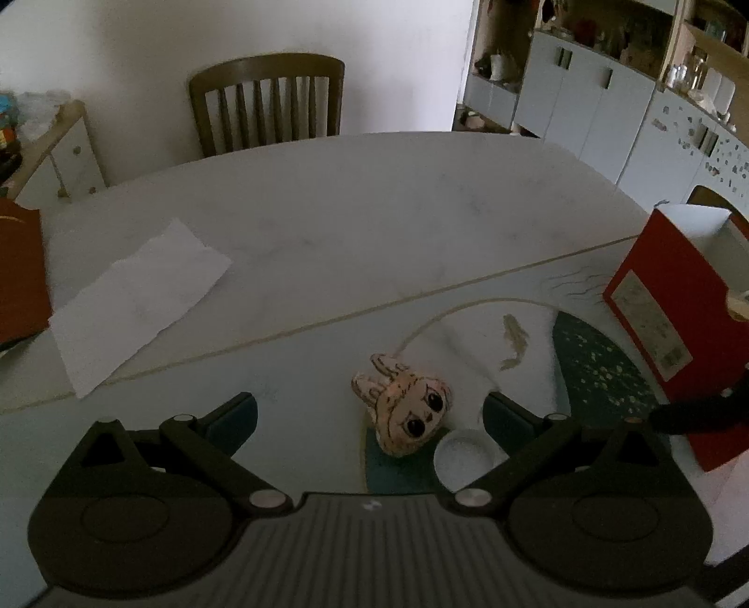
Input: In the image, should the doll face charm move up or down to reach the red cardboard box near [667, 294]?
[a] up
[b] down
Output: a
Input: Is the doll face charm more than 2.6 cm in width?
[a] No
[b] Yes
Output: b
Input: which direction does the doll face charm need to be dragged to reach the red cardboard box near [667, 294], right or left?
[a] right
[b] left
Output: a
